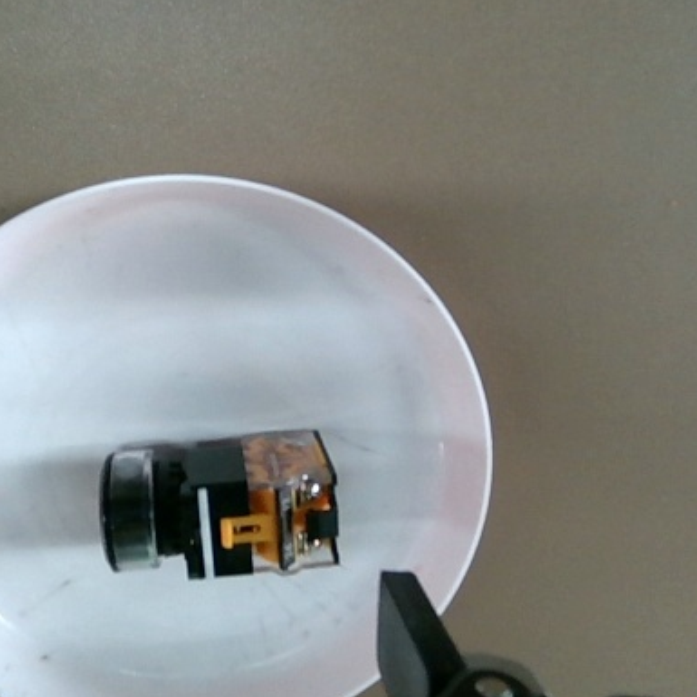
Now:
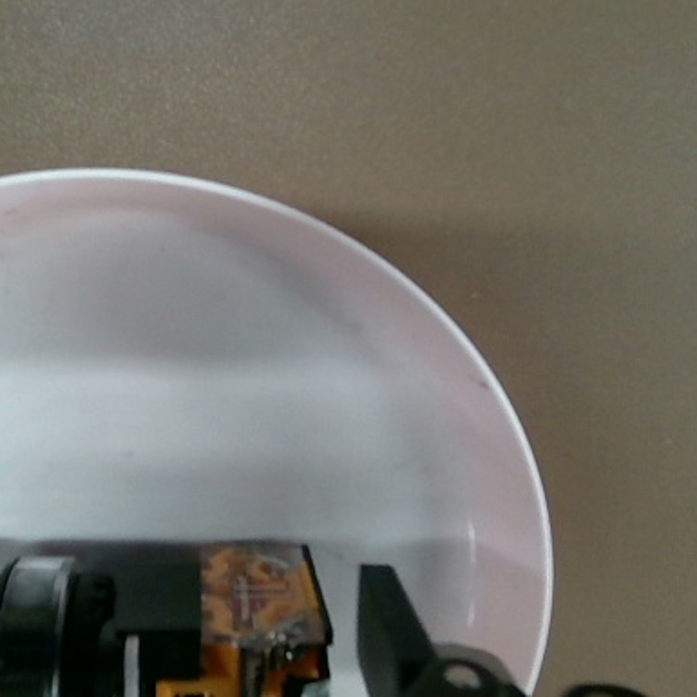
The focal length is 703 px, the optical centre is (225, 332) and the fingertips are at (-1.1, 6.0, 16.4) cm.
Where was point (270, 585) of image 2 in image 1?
[292, 455]
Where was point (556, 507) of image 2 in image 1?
[496, 390]
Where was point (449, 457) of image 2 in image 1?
[413, 358]
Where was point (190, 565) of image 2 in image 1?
[235, 448]
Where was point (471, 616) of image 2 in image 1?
[438, 472]
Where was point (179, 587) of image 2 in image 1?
[229, 460]
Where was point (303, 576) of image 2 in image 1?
[315, 448]
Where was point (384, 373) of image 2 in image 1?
[361, 301]
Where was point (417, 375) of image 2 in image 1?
[385, 301]
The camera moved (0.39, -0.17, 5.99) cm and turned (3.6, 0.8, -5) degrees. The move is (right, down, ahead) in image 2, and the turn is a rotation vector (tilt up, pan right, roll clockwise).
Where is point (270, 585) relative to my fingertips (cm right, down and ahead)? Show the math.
In image 1: (292, 455)
Lens distortion: small
Without the rotation = (292, 455) rotated by (-3.6, -0.8, 5) degrees = (270, 506)
Disparity in y = 506 - 585 = -79 px
Pixels from centre = 506 - 332 = 174 px
Depth = (focal length * move down - pixels from centre * move ahead) / disparity = (703 * (-0.17) - 174 * 5.99) / (-79) = (-119.51 - 1042.26) / (-79) = -1161.77 / (-79) = 14.7 cm
Right of the camera = (x - centre x) * depth / focal length = (270 - 225) * 14.7 / 703 = 0.9 cm
Down from the camera = (y - centre y) * depth / focal length = (585 - 332) * 14.7 / 703 = 5.3 cm
Offset = (right, down, depth) - fingertips = (0.9, 5.3, 14.7) - (-1.1, 6.0, 16.4) = (2.0, -0.7, -1.7) cm
Between the fingers? maybe
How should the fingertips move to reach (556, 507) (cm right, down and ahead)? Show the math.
In image 1: (496, 390)
Lens distortion: small
Without the rotation = (496, 390) rotated by (-3.6, -0.8, 5) degrees = (479, 457)
Disparity in x = 479 - 556 = -77 px
Pixels from centre = 479 - 225 = 254 px
Depth = (focal length * move right - pixels from centre * move ahead) / disparity = (703 * 0.39 - 254 * 5.99) / (-77) = (274.17 - 1521.46) / (-77) = -1247.29 / (-77) = 16.2 cm
Right of the camera = (x - centre x) * depth / focal length = (556 - 225) * 16.2 / 703 = 7.6 cm
Down from the camera = (y - centre y) * depth / focal length = (507 - 332) * 16.2 / 703 = 4.0 cm
Offset = (right, down, depth) - fingertips = (7.6, 4.0, 16.2) - (-1.1, 6.0, 16.4) = (8.7, -2.0, -0.2) cm
Between the fingers? no
